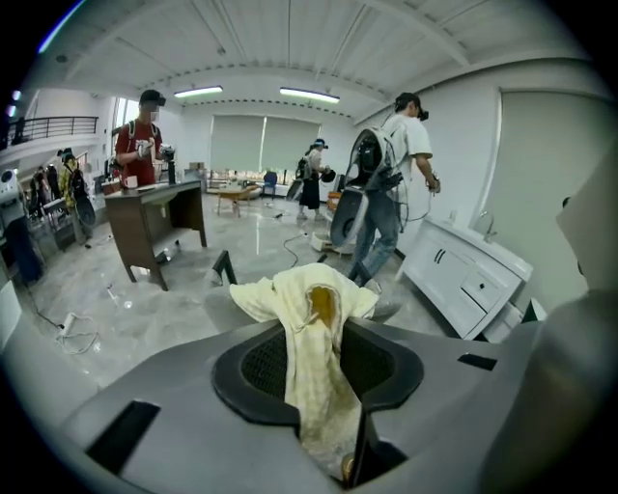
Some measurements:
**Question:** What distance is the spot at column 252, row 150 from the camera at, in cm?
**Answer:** 364.6

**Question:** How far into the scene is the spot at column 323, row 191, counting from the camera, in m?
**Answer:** 4.474

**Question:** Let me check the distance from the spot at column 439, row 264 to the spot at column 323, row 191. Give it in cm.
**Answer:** 403.4

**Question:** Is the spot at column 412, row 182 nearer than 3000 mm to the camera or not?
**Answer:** yep

